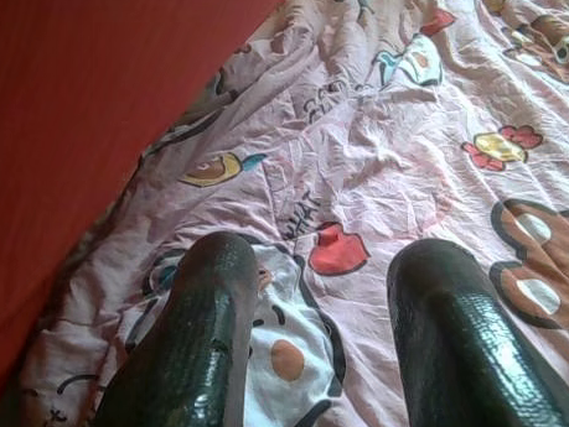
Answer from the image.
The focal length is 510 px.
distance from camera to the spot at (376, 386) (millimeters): 329
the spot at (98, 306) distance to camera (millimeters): 381
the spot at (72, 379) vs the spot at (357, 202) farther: spot at (357, 202)
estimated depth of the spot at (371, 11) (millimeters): 779
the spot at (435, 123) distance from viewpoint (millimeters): 567
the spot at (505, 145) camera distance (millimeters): 548
